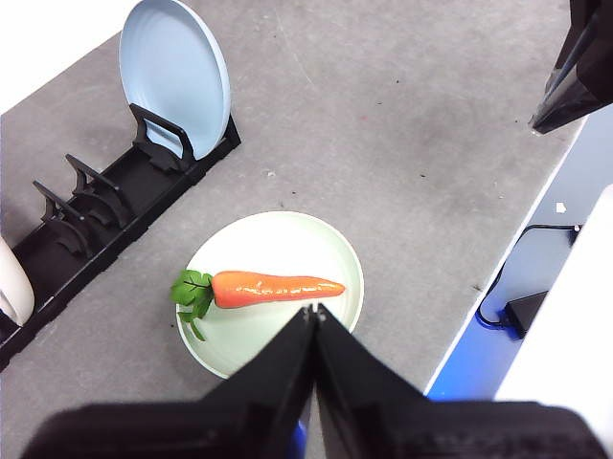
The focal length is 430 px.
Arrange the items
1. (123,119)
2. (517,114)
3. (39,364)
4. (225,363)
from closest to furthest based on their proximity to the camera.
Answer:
(225,363) → (39,364) → (517,114) → (123,119)

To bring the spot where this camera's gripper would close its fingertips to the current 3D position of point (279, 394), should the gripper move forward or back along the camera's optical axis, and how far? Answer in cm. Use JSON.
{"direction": "back", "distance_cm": 5.2}

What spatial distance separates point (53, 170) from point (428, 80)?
0.568m

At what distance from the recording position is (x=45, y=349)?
484mm

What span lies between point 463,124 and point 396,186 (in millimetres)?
137

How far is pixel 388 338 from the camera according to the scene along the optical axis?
0.441 metres

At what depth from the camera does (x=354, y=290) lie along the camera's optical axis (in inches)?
18.13

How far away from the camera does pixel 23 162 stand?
0.662m

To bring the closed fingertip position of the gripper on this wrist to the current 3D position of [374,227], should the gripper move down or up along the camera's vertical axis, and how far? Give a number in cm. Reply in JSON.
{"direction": "up", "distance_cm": 3.1}

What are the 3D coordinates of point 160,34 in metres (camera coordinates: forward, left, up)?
(0.556, 0.194, 0.249)

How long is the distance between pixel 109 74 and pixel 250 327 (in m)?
0.557

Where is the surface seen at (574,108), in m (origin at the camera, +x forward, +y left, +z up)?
(0.258, -0.154, 0.072)

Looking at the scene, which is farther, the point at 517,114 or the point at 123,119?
the point at 123,119

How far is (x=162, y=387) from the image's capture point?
446 millimetres

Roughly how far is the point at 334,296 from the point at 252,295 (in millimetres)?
88

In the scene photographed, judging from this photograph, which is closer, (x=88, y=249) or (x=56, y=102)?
(x=88, y=249)

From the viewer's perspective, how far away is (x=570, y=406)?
378 mm

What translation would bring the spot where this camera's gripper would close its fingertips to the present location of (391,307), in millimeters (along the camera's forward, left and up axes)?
(326, -82, -55)

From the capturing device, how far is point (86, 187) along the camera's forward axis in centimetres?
57.8

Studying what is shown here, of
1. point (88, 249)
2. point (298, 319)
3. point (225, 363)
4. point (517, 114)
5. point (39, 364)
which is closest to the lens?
point (298, 319)

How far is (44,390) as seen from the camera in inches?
18.04

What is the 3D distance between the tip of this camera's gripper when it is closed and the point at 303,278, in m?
0.345

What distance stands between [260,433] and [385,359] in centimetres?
38.8

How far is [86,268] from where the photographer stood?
514mm

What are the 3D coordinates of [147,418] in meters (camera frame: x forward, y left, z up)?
(0.055, 0.021, -0.024)

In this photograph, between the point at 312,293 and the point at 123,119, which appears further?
the point at 123,119

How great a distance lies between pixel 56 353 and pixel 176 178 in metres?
0.252
